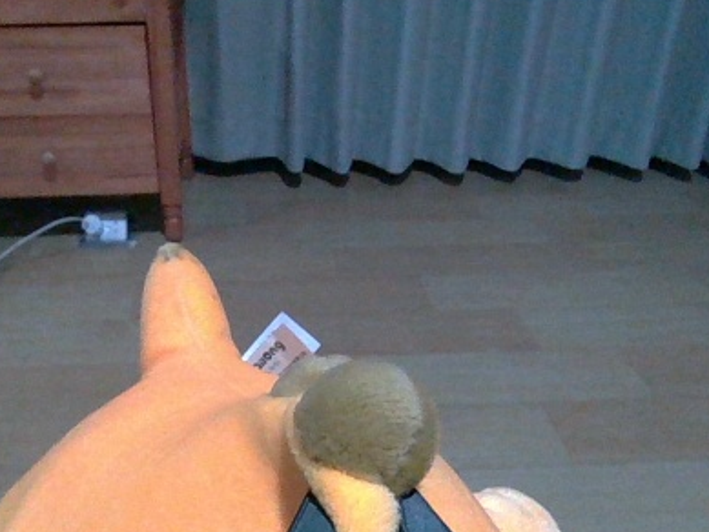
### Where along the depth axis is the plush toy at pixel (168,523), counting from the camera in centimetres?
11.5

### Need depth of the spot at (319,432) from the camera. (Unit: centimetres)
9.3

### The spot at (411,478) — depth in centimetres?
9.1

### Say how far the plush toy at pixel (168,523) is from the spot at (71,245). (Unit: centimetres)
136.9

